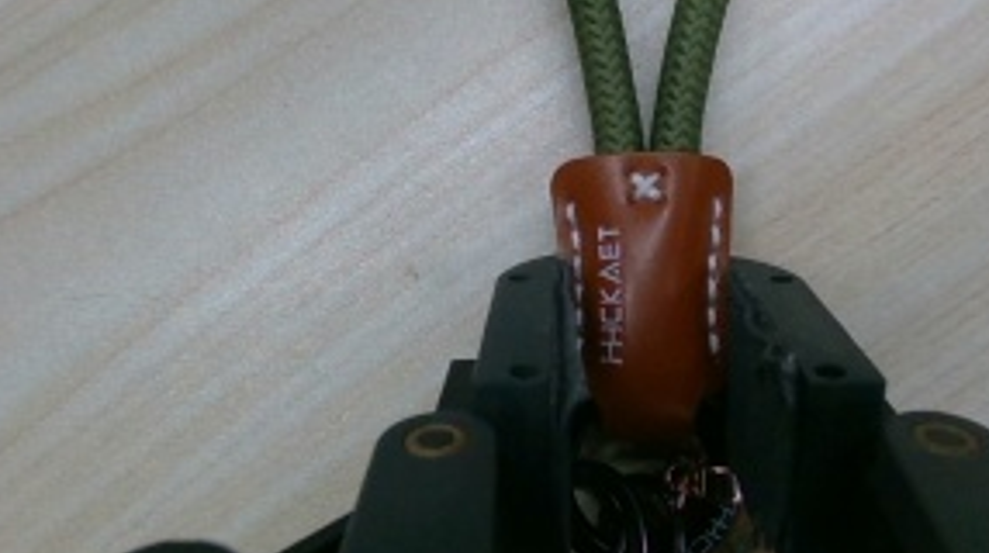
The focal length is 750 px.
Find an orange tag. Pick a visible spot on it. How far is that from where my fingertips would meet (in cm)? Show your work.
Where the fingertips would meet: at (648, 316), depth ≈ 11.4 cm
Orange tag: at (641, 205), depth ≈ 8.7 cm
Forward = object depth - fingertip depth = 8.7 - 11.4 = -2.7 cm
Right of the fingertips ≈ -0.3 cm
Down from the fingertips ≈ -1.4 cm
Total distance = √(forward² + right² + down²) = √((-2.7)² + (-0.3)² + (-1.4)²) = 3.1 cm
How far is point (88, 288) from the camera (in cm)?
11.7
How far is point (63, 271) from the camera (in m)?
0.117
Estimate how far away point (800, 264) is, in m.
0.114
